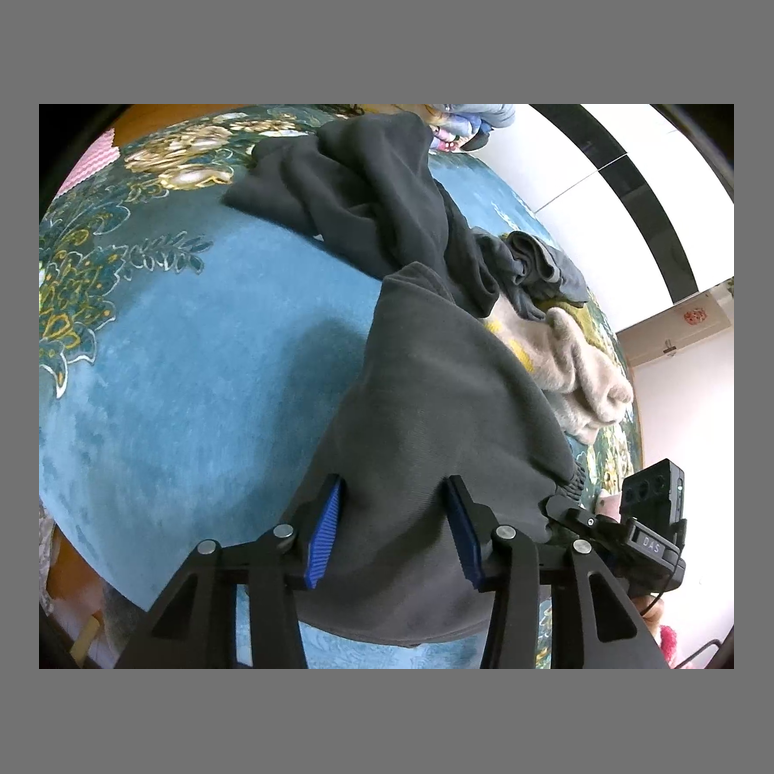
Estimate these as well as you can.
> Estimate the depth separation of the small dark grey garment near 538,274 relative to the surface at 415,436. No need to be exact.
0.23 m
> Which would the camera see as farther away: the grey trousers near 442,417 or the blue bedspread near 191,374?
the blue bedspread
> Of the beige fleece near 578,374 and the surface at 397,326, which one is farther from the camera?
the beige fleece near 578,374
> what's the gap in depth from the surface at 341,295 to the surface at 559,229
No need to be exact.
0.88 m
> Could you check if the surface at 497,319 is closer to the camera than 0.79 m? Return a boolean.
true
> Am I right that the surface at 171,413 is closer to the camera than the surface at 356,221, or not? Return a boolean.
true
